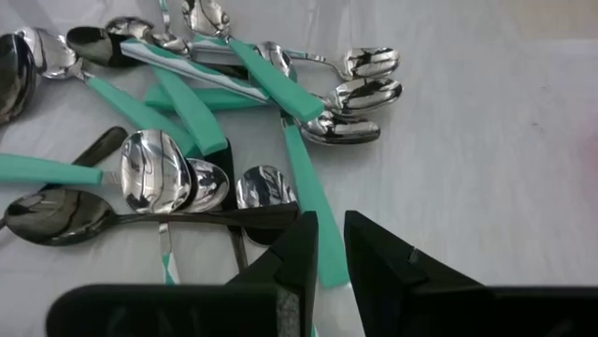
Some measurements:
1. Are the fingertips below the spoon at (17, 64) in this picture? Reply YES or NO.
YES.
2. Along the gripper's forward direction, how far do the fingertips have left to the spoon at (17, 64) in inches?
5.6 inches.
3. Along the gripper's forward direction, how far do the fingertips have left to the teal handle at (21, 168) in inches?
3.3 inches.
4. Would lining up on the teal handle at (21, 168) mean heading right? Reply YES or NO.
NO
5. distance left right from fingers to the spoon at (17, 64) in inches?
Probably 8.8 inches left.
